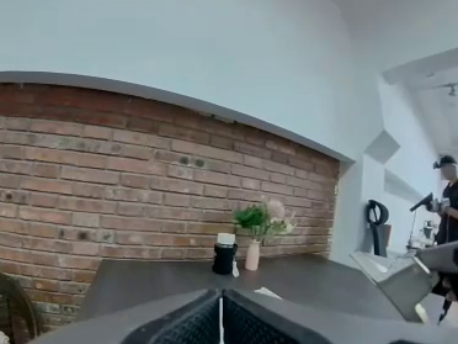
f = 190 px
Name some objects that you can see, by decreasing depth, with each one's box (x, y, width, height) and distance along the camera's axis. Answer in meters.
1. pink flower vase: [245, 239, 15, 32]; 0.787 m
2. flower bouquet: [234, 200, 60, 70]; 0.771 m

